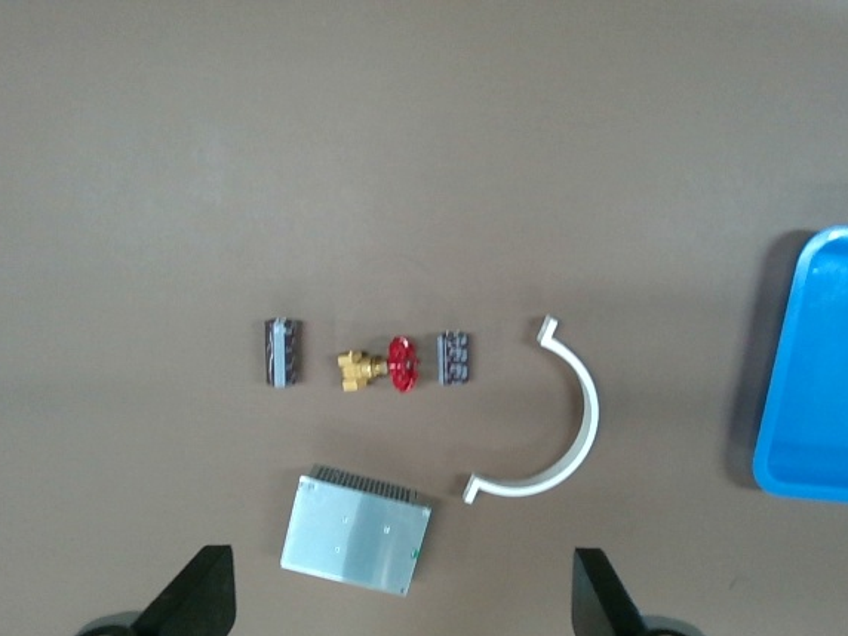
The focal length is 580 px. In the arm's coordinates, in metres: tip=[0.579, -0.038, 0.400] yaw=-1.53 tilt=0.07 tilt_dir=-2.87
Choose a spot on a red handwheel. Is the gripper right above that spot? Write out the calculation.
Red handwheel: at (402, 359)
Spot straight below the gripper: (421, 360)
Gap right in the image ≈ -0.017 m
Gap up in the image ≈ 0.008 m
Image right, in the arm's axes = (cos(yaw), sin(yaw)) = (cos(-1.53), sin(-1.53)) = (0.041, -0.999)
Image up, in the arm's axes = (-sin(yaw), cos(yaw)) = (0.999, 0.041)
Move = gap right × image right + gap up × image up = -0.017 × (0.041, -0.999) + 0.008 × (0.999, 0.041) = (0.007, 0.017) m
Target = tip + move = (0.579, -0.038) + (0.007, 0.017) = (0.586, -0.021) m
Length of the move = √(0.007² + 0.017²) = 0.018 m
Lined up (within 0.02 m)? 0.018 < 0.02, so yes
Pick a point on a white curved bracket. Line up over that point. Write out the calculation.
White curved bracket: at (558, 473)
Spot straight below the gripper: (421, 360)
Gap right in the image ≈ 0.132 m
Gap up in the image ≈ -0.112 m
Image right, in the arm's axes = (cos(yaw), sin(yaw)) = (cos(-1.53), sin(-1.53)) = (0.041, -0.999)
Image up, in the arm's axes = (-sin(yaw), cos(yaw)) = (0.999, 0.041)
Move = gap right × image right + gap up × image up = 0.132 × (0.041, -0.999) + (-0.112) × (0.999, 0.041) = (-0.106, -0.136) m
Target = tip + move = (0.579, -0.038) + (-0.106, -0.136) = (0.473, -0.174) m
Length of the move = √((-0.106)² + (-0.136)²) = 0.172 m
Lined up already (within 0.02 m)? 0.172 ≥ 0.02, so no
